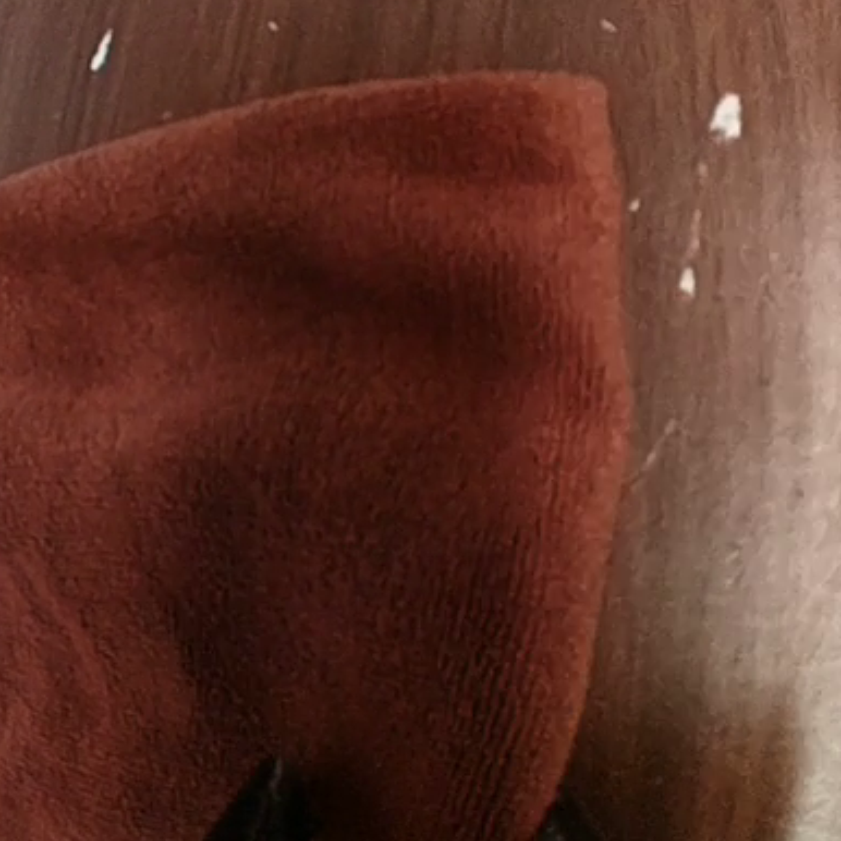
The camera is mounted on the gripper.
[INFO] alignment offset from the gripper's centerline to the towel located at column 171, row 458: 3.5 cm to the left; 3.6 cm up
